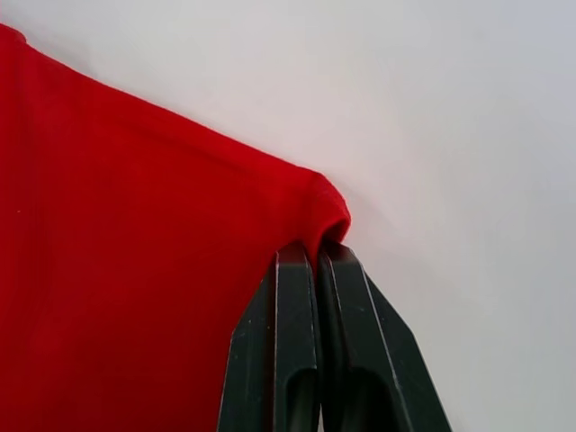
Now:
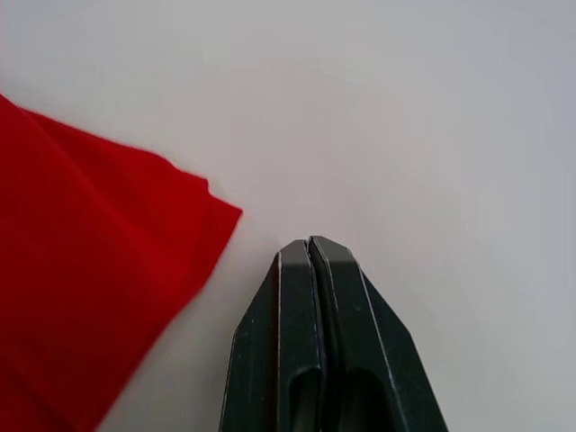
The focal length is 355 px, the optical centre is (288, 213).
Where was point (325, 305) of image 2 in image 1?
on the gripper
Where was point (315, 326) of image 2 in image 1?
on the gripper
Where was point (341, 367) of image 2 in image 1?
on the gripper
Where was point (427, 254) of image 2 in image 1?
out of view
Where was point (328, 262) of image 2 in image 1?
on the gripper
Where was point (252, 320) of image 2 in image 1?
on the gripper
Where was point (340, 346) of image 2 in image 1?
on the gripper
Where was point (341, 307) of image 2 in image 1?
on the gripper
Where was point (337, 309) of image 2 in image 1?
on the gripper
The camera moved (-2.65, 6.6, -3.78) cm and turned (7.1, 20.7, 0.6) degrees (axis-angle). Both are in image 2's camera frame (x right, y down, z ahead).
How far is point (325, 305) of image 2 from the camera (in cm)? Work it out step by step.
In image 1: it moves with the camera, so can't triangulate
Depth ≈ 6.5 cm
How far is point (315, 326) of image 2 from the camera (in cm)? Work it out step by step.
In image 1: it moves with the camera, so can't triangulate
Depth ≈ 6.1 cm
